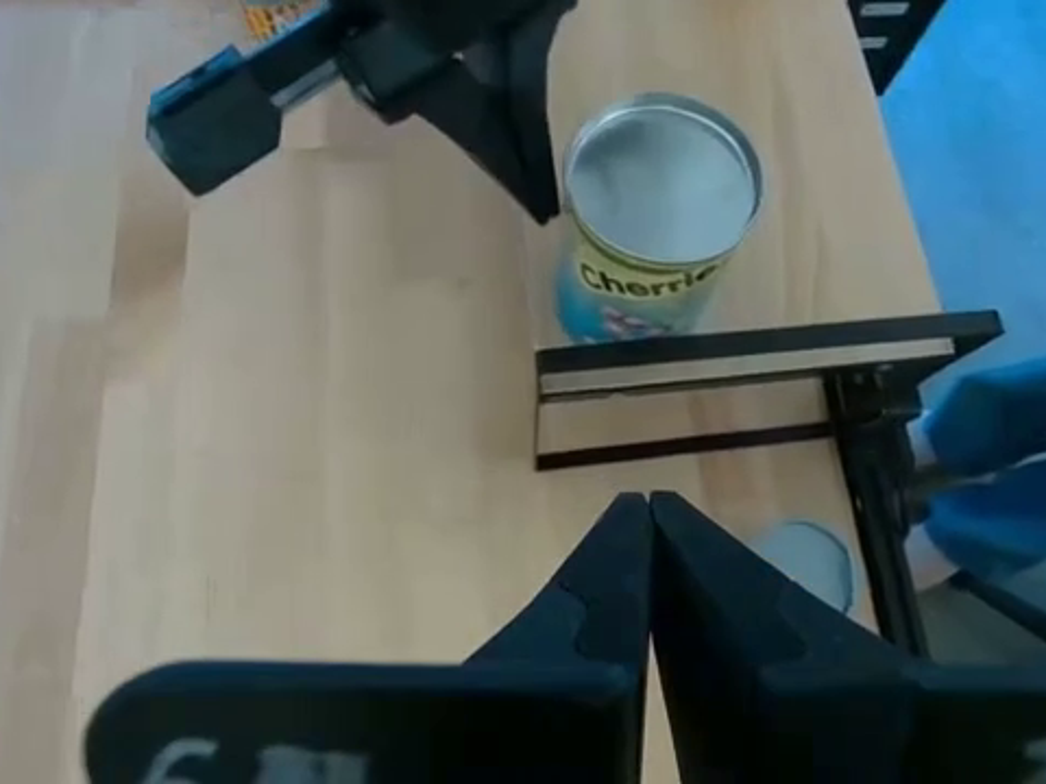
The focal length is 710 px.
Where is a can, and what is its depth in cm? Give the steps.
Position in the image: (663, 173)
Edge pixels: (651, 335), (669, 94)
Span in the image = sqrt((669 - 651)^2 + (335 - 94)^2) = 242 px
True span: about 9.0 cm
Depth = focal length * true span / span in the image = 710 * 9.0 / 242 = 26.4 cm
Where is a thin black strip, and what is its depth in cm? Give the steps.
Position in the image: (972, 325)
Edge pixels: (536, 361), (998, 324)
Span in the image = sqrt((998 - 536)^2 + (361 - 324)^2) = 463 px
True span: about 20.0 cm
Depth = focal length * true span / span in the image = 710 * 20.0 / 463 = 30.7 cm
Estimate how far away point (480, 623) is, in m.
0.419
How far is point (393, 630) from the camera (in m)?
0.415
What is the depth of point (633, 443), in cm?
46.1
